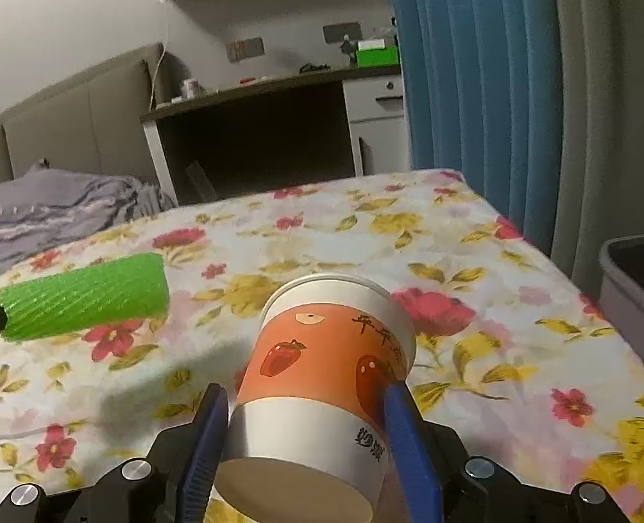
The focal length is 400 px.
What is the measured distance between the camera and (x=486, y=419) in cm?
20.2

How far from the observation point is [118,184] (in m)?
1.417

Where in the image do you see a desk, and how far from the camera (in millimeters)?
[257, 136], 1569 millimeters

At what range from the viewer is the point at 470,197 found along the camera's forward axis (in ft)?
1.611

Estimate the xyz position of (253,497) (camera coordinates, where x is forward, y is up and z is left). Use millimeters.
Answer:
(102, -70, 20)

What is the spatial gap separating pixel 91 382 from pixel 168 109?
1.237 m

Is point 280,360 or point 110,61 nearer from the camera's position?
point 280,360

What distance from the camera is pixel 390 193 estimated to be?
0.537 m

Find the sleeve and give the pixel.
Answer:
(90, 296)

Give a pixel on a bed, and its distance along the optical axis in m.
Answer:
[20, 225], 1.272 m

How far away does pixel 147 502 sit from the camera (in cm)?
6.4

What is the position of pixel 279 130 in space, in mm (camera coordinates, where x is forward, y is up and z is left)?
(1517, 524, 165)

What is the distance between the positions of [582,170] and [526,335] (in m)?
0.313

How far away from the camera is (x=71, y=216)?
4.127ft

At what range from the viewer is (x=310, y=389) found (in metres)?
0.110

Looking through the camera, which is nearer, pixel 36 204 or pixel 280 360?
pixel 280 360

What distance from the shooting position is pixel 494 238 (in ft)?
1.275

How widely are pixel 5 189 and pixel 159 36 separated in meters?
1.028

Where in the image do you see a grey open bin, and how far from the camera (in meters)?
[623,296], 0.227 meters

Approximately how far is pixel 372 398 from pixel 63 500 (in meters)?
0.090
